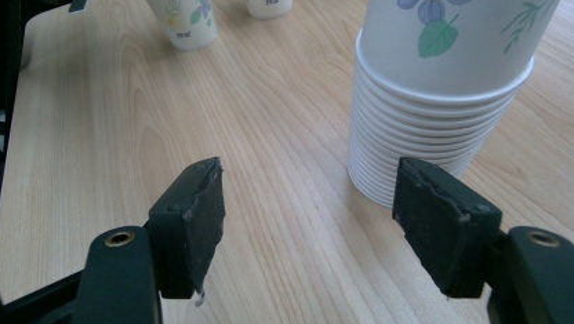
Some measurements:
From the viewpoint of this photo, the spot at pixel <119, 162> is 0.246 metres away.
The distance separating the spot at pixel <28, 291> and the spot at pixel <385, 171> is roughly 0.237 metres.
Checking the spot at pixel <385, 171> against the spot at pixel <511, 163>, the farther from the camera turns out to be the spot at pixel <511, 163>.
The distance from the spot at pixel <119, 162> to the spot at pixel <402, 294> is 0.229 metres.
